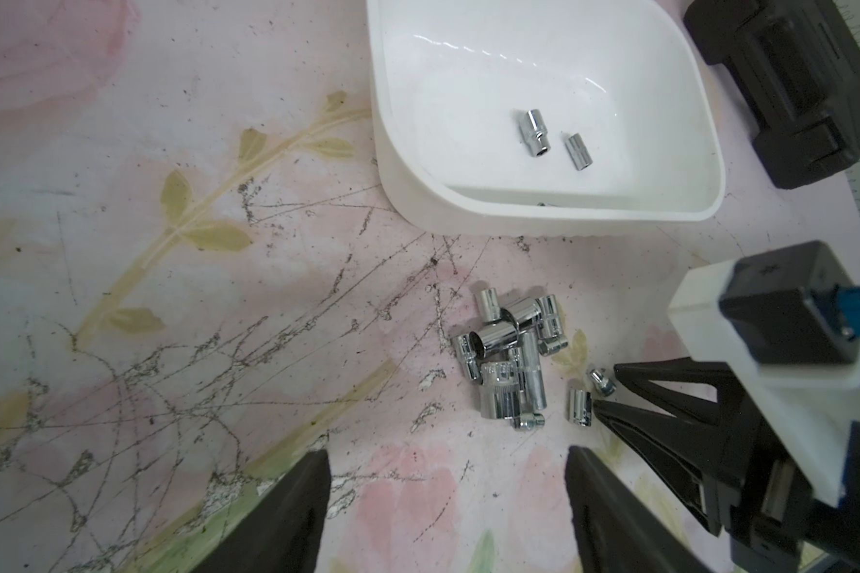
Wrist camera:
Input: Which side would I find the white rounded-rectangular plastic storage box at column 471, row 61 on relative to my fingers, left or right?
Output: Confirmed: right.
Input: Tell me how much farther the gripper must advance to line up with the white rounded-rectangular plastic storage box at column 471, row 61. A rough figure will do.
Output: The white rounded-rectangular plastic storage box at column 471, row 61 is 9in ahead.
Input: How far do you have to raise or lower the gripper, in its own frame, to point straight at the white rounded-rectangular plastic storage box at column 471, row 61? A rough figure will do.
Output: The gripper's vertical error to the white rounded-rectangular plastic storage box at column 471, row 61, expressed in its own frame, is 5in up.
